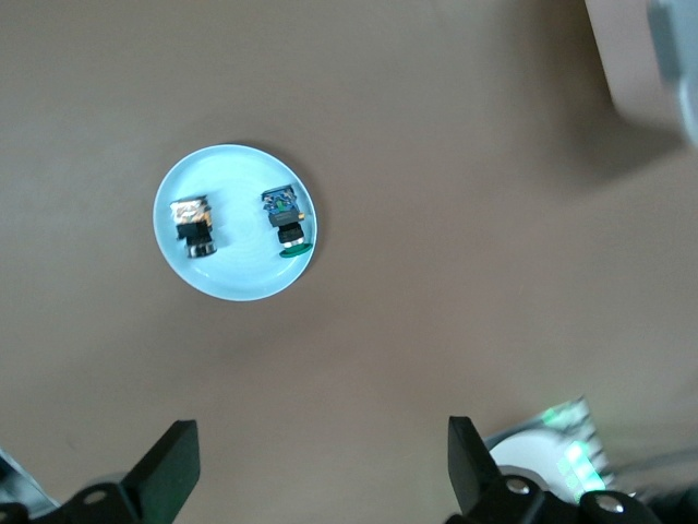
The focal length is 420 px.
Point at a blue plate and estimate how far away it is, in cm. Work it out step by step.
Location: (245, 270)
Edge pixels: (154, 223), (315, 223)
Size in pixels = 315 - 154 = 161 px
Actual size ~ 18.5 cm
Distance = focal length * actual size / size in pixels = 420 * 18.5 / 161 = 48.3 cm
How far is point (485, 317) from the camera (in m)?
0.563
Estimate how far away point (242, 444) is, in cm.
62.0
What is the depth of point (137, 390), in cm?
57.8
